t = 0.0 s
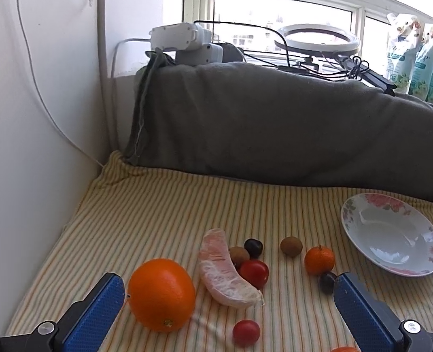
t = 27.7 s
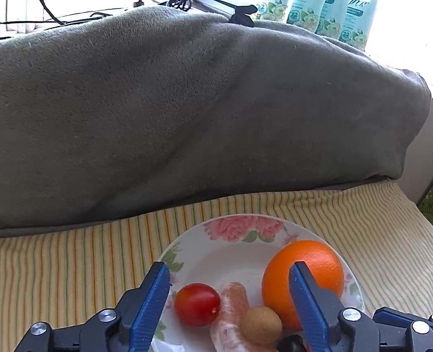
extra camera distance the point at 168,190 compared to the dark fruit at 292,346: 102 millimeters
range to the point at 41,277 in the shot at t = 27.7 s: 175 millimeters
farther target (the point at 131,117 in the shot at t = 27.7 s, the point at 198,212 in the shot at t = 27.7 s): The point at 198,212 in the shot at t = 27.7 s
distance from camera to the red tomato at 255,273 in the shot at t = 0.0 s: 245 millimeters
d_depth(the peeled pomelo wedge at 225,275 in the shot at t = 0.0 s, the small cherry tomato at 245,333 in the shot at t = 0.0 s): 59 millimeters
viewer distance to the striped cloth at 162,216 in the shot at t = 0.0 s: 350 millimeters
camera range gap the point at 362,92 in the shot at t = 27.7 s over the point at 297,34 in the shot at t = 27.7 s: 38 millimeters
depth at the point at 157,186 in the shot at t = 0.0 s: 409 millimeters
